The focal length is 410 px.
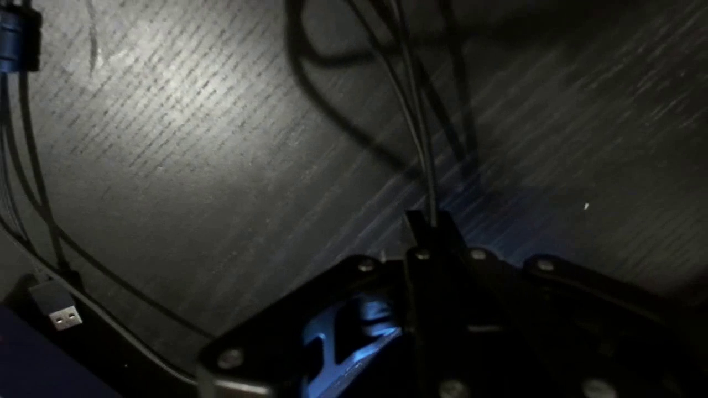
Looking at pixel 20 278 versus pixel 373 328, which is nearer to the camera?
pixel 373 328

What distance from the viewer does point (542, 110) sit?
0.561ft

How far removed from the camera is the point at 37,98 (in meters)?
0.184

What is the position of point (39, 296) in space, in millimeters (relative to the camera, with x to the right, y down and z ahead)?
(-166, 50, 213)

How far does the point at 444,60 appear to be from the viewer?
0.548ft

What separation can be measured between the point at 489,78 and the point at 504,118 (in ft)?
0.060

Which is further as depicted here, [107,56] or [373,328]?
[107,56]

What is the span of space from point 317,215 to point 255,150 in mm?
42

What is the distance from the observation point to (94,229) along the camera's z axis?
205mm

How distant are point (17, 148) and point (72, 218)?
4.0 cm

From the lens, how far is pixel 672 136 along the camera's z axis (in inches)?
6.73

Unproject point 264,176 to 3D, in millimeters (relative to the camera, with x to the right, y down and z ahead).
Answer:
(-43, -11, 189)

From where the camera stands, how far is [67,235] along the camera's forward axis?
8.14 inches

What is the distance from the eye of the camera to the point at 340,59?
0.170 meters

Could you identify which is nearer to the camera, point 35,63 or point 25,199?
point 35,63

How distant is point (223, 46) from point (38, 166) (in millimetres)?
110

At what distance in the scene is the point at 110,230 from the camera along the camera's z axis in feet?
0.671

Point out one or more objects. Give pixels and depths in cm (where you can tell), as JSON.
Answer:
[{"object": "black cable", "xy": [430, 182]}, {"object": "desk", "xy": [182, 105], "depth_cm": 18.1}]
